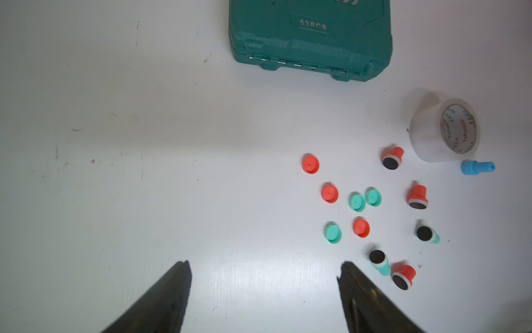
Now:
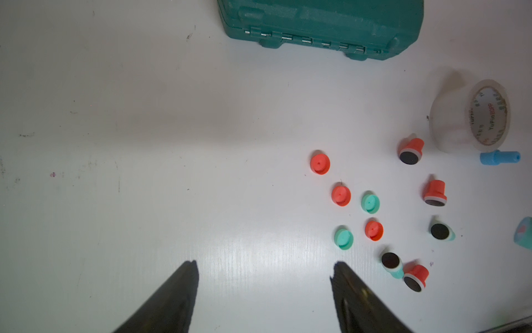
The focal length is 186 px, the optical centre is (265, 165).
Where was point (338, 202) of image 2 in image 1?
[327, 200]
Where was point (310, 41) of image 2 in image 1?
[300, 65]
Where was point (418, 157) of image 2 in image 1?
[398, 163]
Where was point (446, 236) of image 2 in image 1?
[430, 238]
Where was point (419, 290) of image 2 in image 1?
[405, 288]
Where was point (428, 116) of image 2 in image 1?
[408, 129]
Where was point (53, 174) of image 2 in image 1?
[93, 161]
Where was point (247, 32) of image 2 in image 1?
[250, 57]
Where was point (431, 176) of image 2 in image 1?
[414, 182]
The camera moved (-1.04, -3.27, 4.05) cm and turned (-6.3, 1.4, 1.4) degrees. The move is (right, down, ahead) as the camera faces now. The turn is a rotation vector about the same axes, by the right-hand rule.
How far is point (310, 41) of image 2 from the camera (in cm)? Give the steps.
Match in image 1: (300, 65)
Lens distortion: small, but non-square pixels can throw off triangulation
Depth by eye ≈ 21.6 cm
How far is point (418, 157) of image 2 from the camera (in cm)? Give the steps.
Match in image 1: (398, 163)
Lens distortion: small
With the camera's turn undone = (398, 163) rotated by (6.3, -1.4, -1.4) degrees = (392, 139)
Parallax in x = 392 - 418 = -26 px
Pixels from centre = 392 - 265 = 127 px
Depth = (focal length · move right - pixels from centre · move ahead) / parallax = (186 · (-1.04) - 127 · 4.05) / (-26) = (-193.44 - 514.35) / (-26) = -707.79 / (-26) = 27.2 cm
